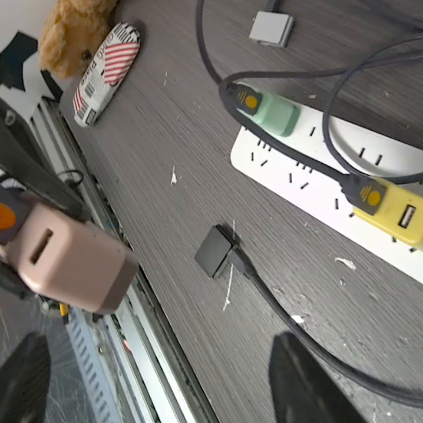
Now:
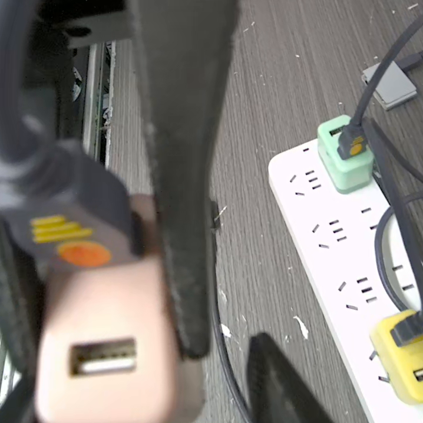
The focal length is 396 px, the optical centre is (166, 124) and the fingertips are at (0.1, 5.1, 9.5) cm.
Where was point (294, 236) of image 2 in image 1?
[285, 196]
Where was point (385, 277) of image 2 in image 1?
[352, 168]
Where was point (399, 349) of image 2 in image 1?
[377, 216]
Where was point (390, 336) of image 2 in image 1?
[367, 211]
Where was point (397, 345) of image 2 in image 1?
[374, 215]
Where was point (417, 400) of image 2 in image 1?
out of view
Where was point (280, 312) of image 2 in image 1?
[323, 265]
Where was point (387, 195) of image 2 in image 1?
[321, 106]
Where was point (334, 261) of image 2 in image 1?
[319, 189]
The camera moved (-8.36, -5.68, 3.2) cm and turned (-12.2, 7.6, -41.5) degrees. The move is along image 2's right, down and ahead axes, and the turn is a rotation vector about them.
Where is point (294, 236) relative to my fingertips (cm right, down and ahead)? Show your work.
Match in image 1: (285, 196)
Lens distortion: small
With the camera's turn undone = (285, 196) rotated by (12.2, -7.6, 41.5) degrees = (187, 157)
Parallax in x = 187 - 294 = -107 px
Pixels from centre = 187 - 166 = 21 px
Depth = (focal length * move right - pixels from centre * move ahead) / parallax = (396 * (-8.36) - 21 * 3.2) / (-107) = (-3310.56 - 67.2) / (-107) = -3377.76 / (-107) = 31.6 cm
Right of the camera ~ 10.2 cm
Down from the camera ~ 8.4 cm
Offset = (right, down, depth) - fingertips = (10.2, 8.4, 31.6) - (0.1, 5.1, 9.5) = (10.1, 3.3, 22.1) cm
Between the fingers? no
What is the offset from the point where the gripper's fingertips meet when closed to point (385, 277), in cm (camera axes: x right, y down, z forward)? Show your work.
Match in image 1: (352, 168)
Lens distortion: small
With the camera's turn undone = (352, 168) rotated by (12.2, -7.6, 41.5) degrees = (250, 177)
Parallax in x = 250 - 385 = -135 px
Pixels from centre = 250 - 166 = 84 px
Depth = (focal length * move right - pixels from centre * move ahead) / parallax = (396 * (-8.36) - 84 * 3.2) / (-135) = (-3310.56 - 268.8) / (-135) = -3579.36 / (-135) = 26.5 cm
Right of the camera ~ 14.7 cm
Down from the camera ~ 9.6 cm
Offset = (right, down, depth) - fingertips = (14.7, 9.6, 26.5) - (0.1, 5.1, 9.5) = (14.6, 4.5, 17.0) cm
Between the fingers? no
